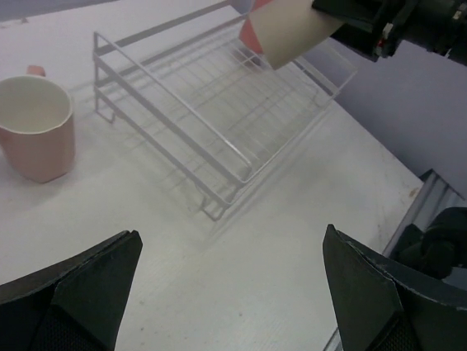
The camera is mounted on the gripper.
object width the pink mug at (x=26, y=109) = 8.1 centimetres
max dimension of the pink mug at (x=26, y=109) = 11.8 centimetres
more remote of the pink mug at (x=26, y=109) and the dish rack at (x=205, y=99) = The dish rack
